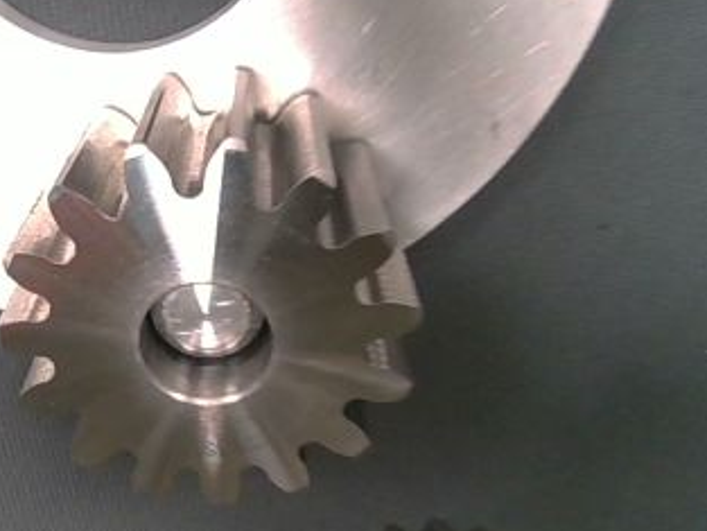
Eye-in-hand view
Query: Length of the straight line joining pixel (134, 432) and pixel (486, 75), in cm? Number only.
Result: 6.7
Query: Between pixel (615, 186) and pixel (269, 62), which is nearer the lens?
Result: pixel (269, 62)
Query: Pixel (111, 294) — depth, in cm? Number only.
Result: 9.7
